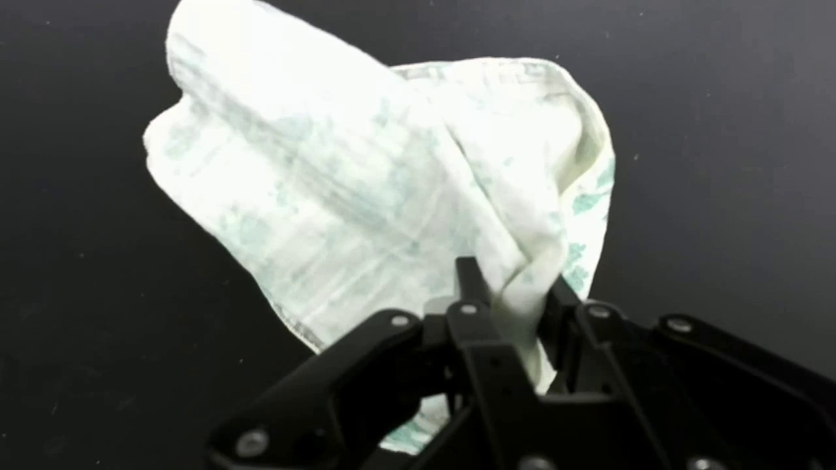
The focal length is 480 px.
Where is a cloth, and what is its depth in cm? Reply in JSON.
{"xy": [361, 170], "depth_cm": 17.0}
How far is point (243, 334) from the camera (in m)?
0.22
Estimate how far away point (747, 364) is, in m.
0.10
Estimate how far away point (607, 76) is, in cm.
20.2
